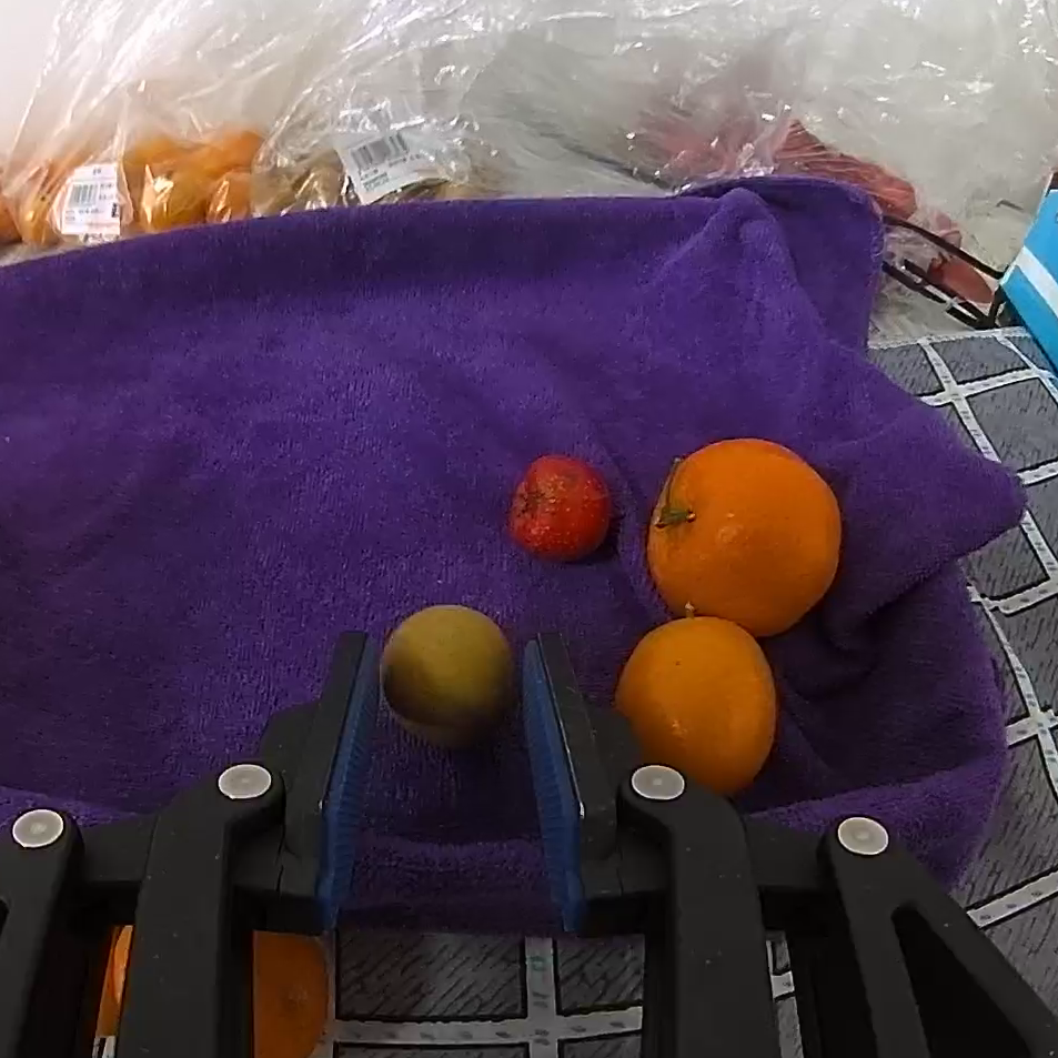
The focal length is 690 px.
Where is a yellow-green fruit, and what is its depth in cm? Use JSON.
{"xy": [446, 671], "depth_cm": 10.7}
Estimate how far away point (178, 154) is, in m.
0.28
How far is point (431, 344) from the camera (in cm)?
21.9
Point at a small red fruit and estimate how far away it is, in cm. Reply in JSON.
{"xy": [561, 507], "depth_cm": 14.9}
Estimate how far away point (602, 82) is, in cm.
22.3
